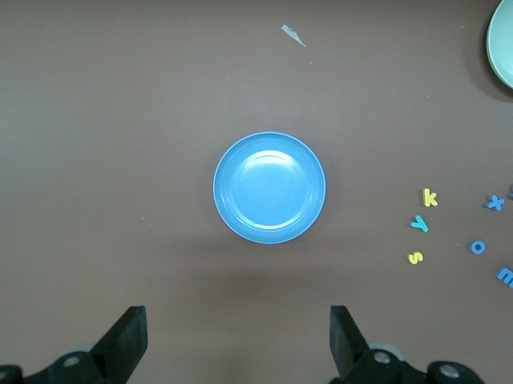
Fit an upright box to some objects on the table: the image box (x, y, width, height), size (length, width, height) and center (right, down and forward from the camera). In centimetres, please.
1. blue plate: [213, 132, 112, 112], [19.3, 19.1, 2.0], [2.2, -0.7, 55.9] cm

